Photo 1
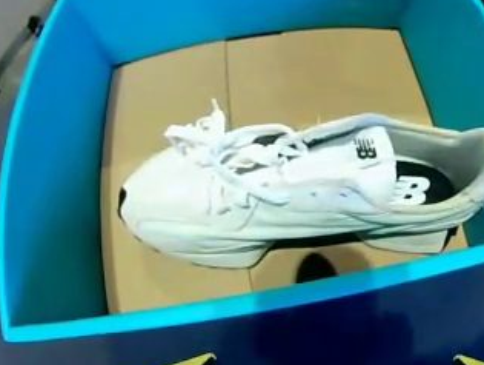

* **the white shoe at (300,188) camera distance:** 182mm
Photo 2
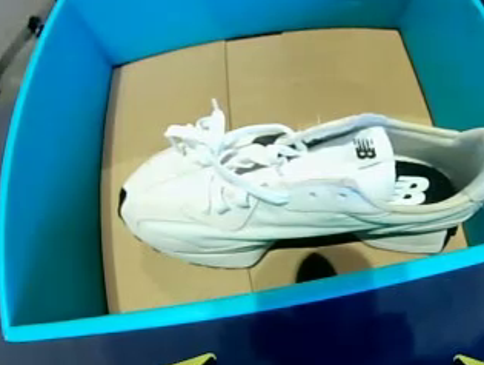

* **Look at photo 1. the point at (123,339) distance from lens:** 271mm
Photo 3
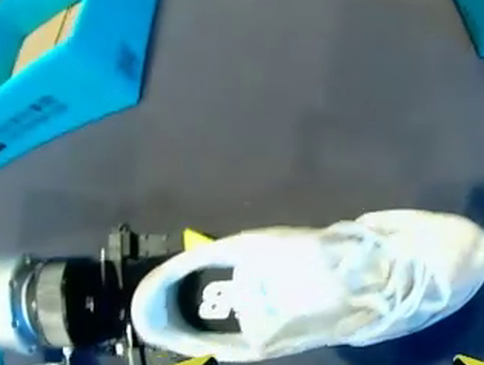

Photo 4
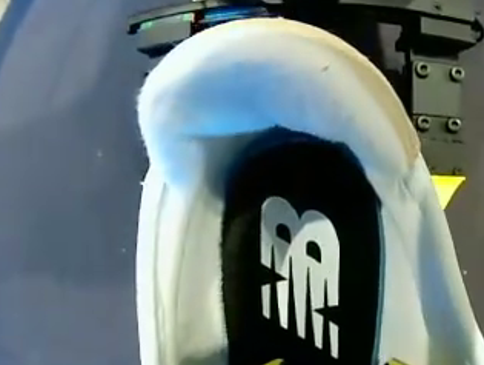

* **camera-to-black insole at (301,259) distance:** 108mm
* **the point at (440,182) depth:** 98mm
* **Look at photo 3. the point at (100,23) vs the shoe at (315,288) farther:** The point at (100,23)
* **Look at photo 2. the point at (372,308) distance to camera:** 249mm
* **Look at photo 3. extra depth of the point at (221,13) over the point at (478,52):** 104mm
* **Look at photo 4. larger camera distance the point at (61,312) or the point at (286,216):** The point at (61,312)
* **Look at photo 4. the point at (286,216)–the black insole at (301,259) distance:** 16mm
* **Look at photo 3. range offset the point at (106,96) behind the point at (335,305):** 163mm
